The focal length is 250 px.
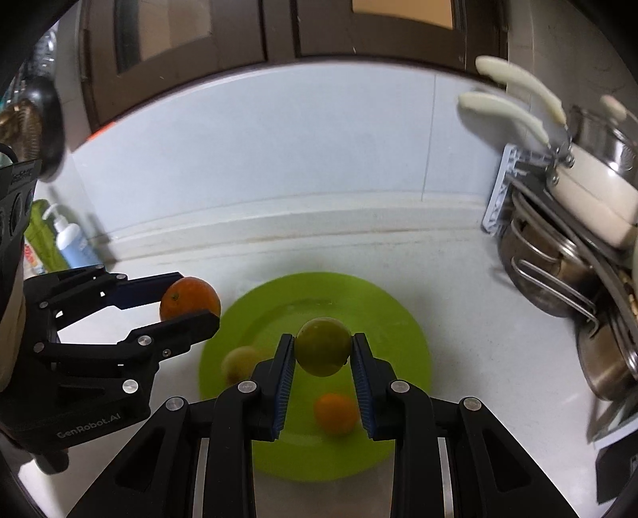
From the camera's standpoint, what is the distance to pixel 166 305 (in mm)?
126

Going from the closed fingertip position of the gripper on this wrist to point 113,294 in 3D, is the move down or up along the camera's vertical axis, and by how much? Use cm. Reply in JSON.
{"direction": "up", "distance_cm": 2.4}

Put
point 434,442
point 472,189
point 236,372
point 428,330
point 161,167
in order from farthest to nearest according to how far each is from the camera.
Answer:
point 472,189 → point 161,167 → point 428,330 → point 236,372 → point 434,442

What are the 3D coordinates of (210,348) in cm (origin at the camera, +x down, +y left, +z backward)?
(7.6, 11.5, -22.5)

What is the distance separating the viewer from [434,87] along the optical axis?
223 mm

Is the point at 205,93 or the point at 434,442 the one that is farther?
the point at 205,93

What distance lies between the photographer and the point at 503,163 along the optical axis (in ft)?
0.852

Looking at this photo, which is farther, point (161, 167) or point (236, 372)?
point (161, 167)

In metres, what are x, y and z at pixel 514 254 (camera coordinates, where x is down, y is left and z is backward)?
(-0.027, -0.266, -0.265)

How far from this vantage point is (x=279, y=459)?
5.98 inches

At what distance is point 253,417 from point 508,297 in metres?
0.337

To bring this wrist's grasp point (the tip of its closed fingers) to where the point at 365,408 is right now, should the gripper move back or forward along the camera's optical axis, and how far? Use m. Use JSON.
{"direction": "back", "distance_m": 0.052}

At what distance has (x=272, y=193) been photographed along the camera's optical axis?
33.4 cm

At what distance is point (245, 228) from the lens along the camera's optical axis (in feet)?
1.164

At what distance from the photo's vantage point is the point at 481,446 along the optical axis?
1.80 inches

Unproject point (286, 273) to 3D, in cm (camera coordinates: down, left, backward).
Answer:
(0.0, 4.8, -32.0)

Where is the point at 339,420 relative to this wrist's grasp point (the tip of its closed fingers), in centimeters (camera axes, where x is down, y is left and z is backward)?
(7.4, -1.2, -3.4)

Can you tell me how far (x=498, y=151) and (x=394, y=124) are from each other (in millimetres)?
183

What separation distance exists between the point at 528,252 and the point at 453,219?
146 mm

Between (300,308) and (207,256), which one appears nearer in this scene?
(300,308)

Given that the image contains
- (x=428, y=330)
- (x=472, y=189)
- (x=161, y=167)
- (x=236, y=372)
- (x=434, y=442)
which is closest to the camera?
(x=434, y=442)

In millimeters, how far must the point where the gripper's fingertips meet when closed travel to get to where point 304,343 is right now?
22

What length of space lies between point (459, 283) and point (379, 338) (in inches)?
5.68

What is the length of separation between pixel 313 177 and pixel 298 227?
78 mm

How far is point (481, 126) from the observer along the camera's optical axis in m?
0.254

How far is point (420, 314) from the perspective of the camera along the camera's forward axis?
0.262 meters

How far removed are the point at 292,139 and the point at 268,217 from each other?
0.118 metres
